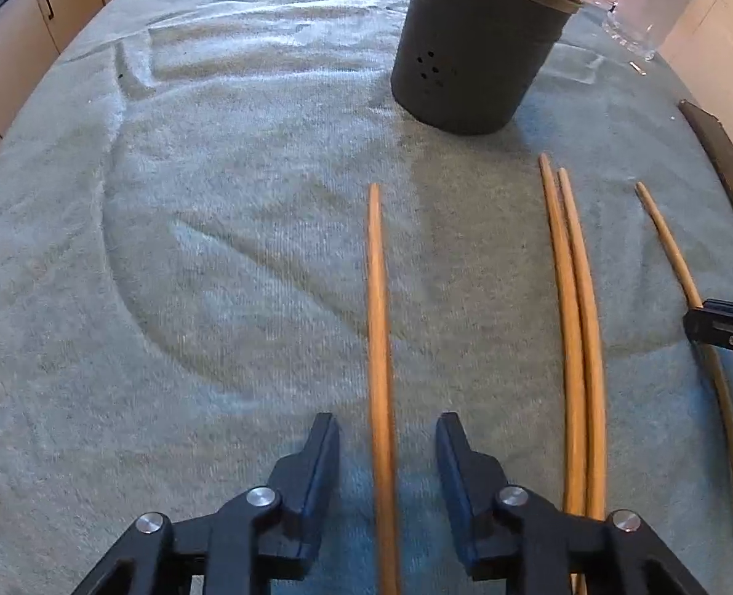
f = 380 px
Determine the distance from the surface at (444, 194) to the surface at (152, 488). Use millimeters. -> 175 millimeters
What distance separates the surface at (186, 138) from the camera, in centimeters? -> 17.1 centimeters
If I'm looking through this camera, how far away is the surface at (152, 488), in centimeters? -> 11.0 centimeters
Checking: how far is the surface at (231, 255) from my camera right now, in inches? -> 5.8 inches
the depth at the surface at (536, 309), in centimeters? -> 15.2 centimeters
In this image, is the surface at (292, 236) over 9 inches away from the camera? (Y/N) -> N
